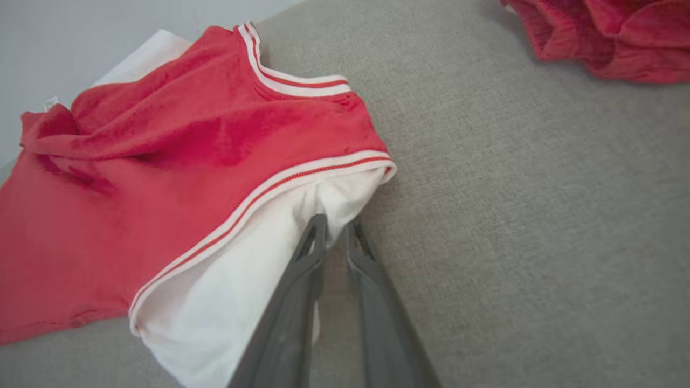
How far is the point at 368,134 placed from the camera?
0.150 m

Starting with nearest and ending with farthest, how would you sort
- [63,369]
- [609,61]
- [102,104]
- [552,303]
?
[552,303]
[609,61]
[63,369]
[102,104]

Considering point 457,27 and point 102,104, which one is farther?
point 102,104

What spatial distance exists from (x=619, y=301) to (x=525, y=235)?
4.4 centimetres

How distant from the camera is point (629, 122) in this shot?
13.0 centimetres

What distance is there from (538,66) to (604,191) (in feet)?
0.292

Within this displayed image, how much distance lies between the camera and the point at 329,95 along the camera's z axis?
0.176 m

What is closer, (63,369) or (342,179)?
(342,179)

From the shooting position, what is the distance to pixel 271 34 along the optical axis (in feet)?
0.932

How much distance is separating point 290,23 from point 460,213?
28.4 centimetres

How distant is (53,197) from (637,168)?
1.264 feet

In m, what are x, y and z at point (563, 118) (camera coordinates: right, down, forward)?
(0.119, -0.053, 0.141)

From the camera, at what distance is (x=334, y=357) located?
12.8cm

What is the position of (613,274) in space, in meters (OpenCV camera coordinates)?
(0.115, 0.026, 0.109)

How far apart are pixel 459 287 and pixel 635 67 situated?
0.146 metres

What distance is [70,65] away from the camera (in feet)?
1.570

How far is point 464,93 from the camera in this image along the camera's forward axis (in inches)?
6.51

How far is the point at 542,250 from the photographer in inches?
4.72

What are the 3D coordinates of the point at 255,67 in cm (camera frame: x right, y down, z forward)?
(-7.5, -12.2, 21.7)

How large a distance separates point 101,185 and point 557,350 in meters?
0.311

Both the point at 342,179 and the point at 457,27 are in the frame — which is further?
the point at 457,27

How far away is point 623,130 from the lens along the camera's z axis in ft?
0.426

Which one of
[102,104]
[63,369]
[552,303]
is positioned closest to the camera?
[552,303]
